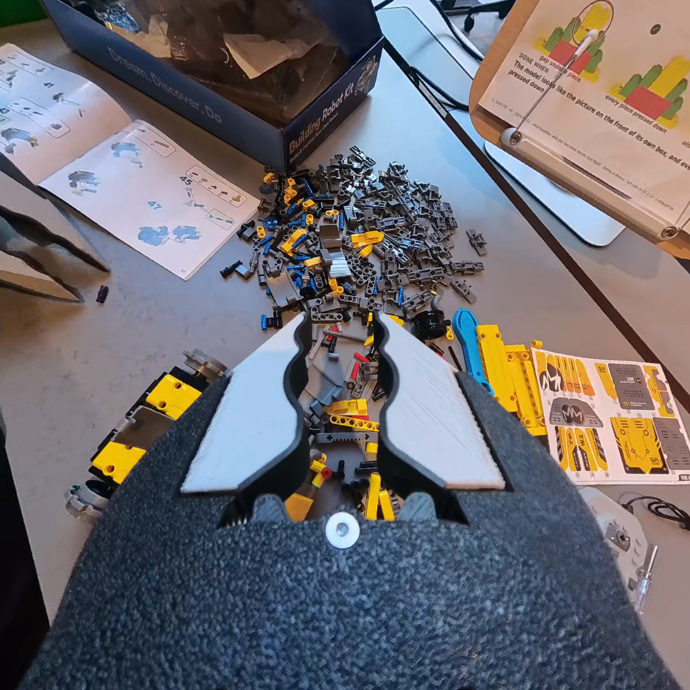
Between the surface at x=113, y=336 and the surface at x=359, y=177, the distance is 317 millimeters.
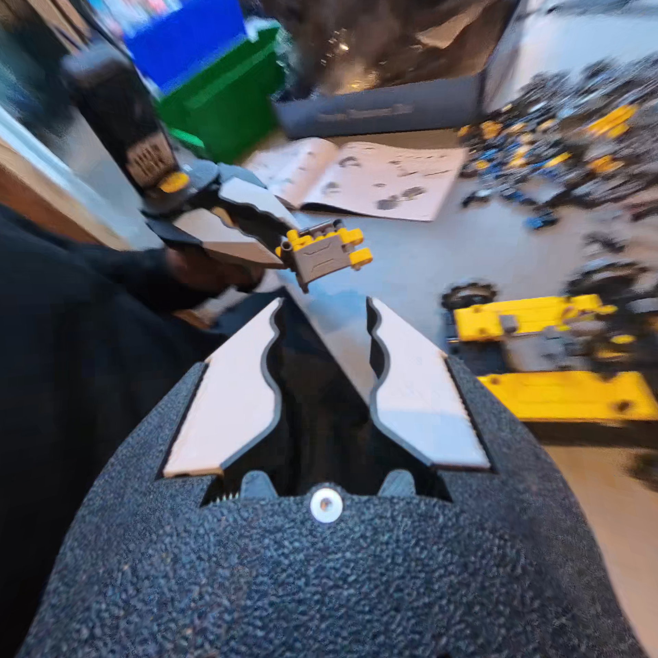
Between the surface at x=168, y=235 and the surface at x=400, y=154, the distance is 307 millimeters.
